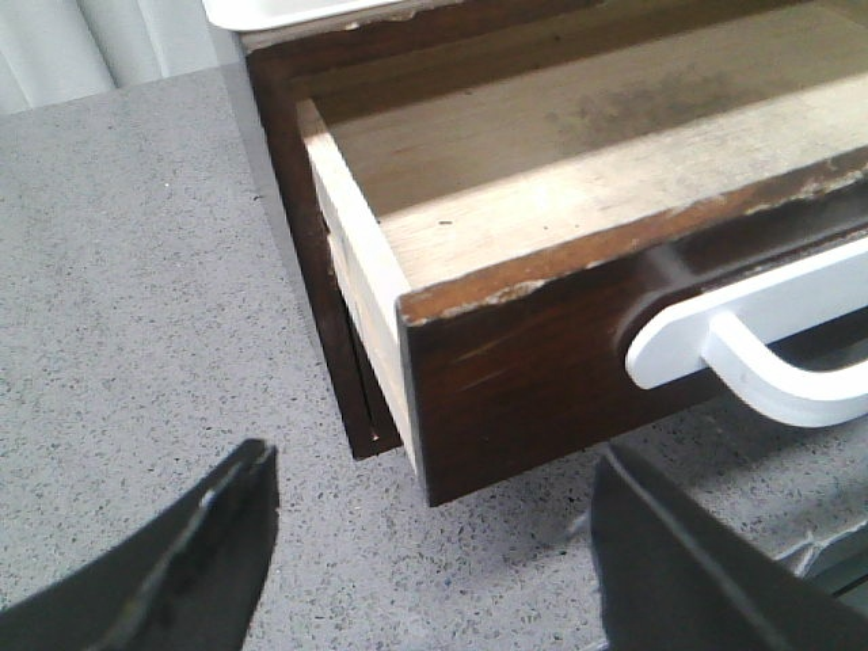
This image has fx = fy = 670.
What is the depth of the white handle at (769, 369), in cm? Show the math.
Actual size ≈ 3.5 cm
Edge pixels: (739, 282), (788, 424)
Size in the image = √((788 - 739)² + (424 - 282)²) = 150 px
Depth = focal length · actual size / size in the image = 670 · 3.5 / 150 = 15.6 cm
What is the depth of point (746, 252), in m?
0.16
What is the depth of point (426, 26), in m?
0.20
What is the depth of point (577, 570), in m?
0.28
